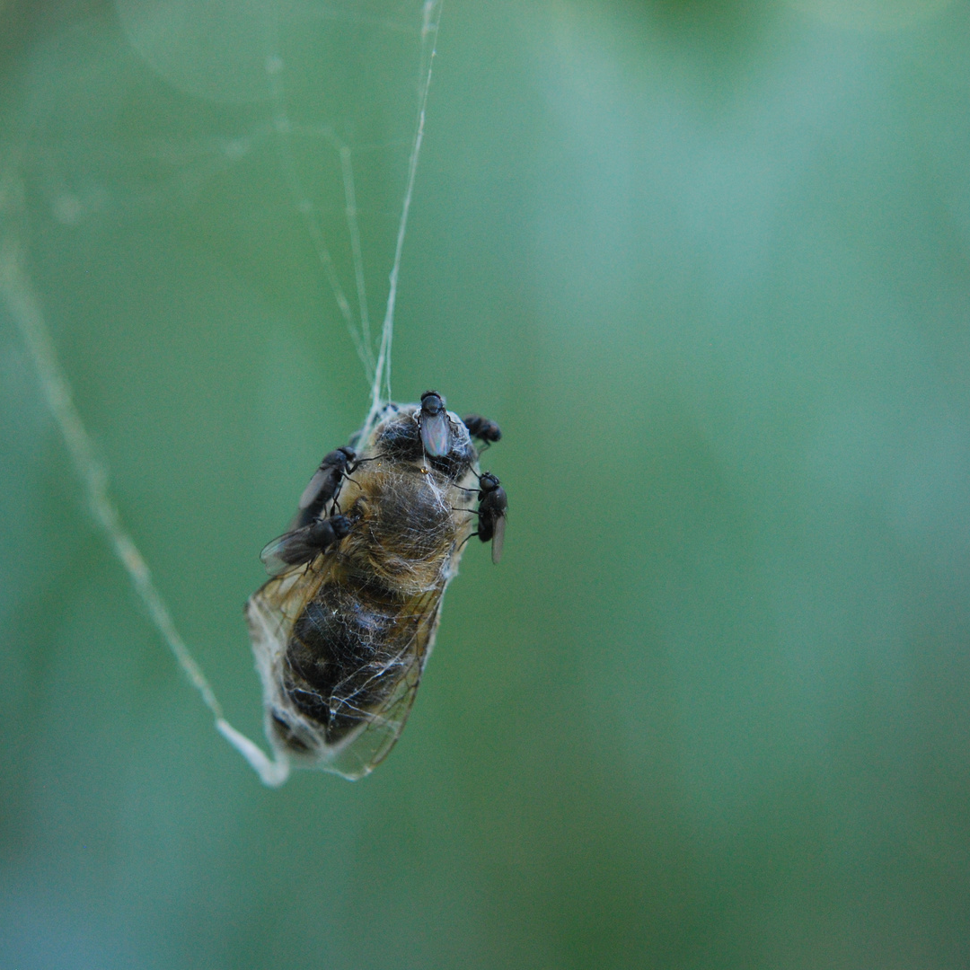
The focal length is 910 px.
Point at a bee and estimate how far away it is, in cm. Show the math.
Pixel: (365, 588)
Edges: (299, 762), (438, 394)
Span in pixels = sqrt((438 - 299)^2 + (762 - 394)^2) = 393 px
Real span: about 1.3 cm
Depth = focal length * real span / span in pixels = 910 * 1.3 / 393 = 3.0 cm
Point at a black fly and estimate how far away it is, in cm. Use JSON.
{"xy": [491, 513], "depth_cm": 3.0}
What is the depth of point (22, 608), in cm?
4.5
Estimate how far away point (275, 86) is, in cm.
4.5
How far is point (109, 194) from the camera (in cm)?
4.4
